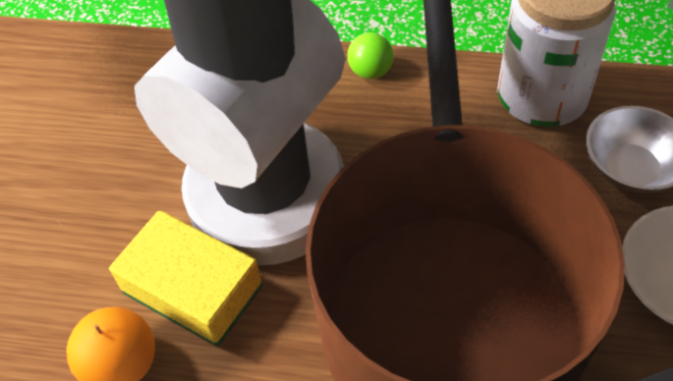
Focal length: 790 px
Operator: Can you tell how far the jar at 555,39 is from the camera?
[A] 322 mm
[B] 610 mm
[C] 90 mm
[D] 170 mm
Robot: B
Operator: Say the depth of the surface at 227,299.
[A] 1169 mm
[B] 573 mm
[C] 2384 mm
Robot: B
Operator: Estimate how far from the lens the surface at 364,328 is.
[A] 591 mm
[B] 93 mm
[C] 319 mm
[D] 173 mm
Robot: A
Operator: How far back from the lens is the sponge at 188,277?
[A] 300 mm
[B] 584 mm
[C] 79 mm
[D] 154 mm
Robot: B
Operator: Depth reading at the surface at 403,367?
[A] 939 mm
[B] 571 mm
Robot: B
Operator: I want to know how far the surface at 516,86 is from the camera.
[A] 1952 mm
[B] 674 mm
[C] 1147 mm
Robot: B
Operator: So how far away from us is the surface at 592,172 in this picture?
[A] 668 mm
[B] 1383 mm
[C] 961 mm
[D] 464 mm
Robot: A
Operator: What's the range from the camera to the surface at 647,241?
[A] 352 mm
[B] 615 mm
Robot: B
